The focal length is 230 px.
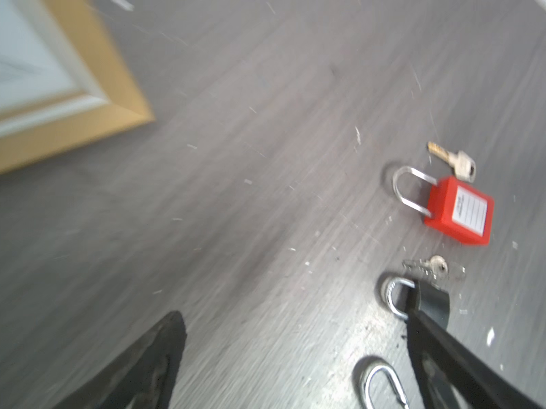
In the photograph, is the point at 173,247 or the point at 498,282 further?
the point at 498,282

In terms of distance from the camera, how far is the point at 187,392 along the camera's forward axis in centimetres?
14.9

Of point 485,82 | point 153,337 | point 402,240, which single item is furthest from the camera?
point 485,82

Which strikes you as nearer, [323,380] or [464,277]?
[323,380]

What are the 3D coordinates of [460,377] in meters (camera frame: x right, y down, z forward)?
(0.050, 0.043, 0.058)

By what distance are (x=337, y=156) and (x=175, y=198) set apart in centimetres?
12.8

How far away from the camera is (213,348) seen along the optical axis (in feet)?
0.504

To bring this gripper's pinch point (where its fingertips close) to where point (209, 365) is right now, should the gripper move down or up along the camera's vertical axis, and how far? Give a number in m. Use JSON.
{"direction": "down", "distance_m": 0.047}

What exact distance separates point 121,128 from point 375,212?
0.193 metres

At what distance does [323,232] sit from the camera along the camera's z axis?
0.572ft

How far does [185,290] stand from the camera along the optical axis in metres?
0.157

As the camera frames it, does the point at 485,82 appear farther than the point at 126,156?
Yes

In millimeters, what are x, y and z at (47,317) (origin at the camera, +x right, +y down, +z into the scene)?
(-129, 61, 147)

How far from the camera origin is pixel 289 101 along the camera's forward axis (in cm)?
18.9

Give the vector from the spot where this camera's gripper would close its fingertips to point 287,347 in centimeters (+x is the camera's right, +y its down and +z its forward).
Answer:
(0.3, 4.3, 6.3)

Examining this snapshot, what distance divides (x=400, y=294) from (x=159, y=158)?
8.02 inches

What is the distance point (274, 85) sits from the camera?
189 millimetres

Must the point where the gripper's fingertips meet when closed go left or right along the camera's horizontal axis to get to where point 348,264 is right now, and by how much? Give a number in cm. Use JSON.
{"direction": "right", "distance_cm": 5.1}

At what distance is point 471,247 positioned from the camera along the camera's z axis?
18.8cm

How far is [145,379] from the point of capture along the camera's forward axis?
8.4cm

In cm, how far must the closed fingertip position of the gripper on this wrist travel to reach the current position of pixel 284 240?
7.8

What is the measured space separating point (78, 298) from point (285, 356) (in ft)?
0.433

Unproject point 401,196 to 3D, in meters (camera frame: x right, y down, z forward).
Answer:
(0.110, -0.007, 0.186)

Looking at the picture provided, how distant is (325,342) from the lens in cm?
16.2

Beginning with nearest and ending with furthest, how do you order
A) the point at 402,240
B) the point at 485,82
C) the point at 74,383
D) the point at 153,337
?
the point at 153,337, the point at 74,383, the point at 402,240, the point at 485,82

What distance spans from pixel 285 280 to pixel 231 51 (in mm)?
177

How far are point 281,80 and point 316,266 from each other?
14.5 centimetres
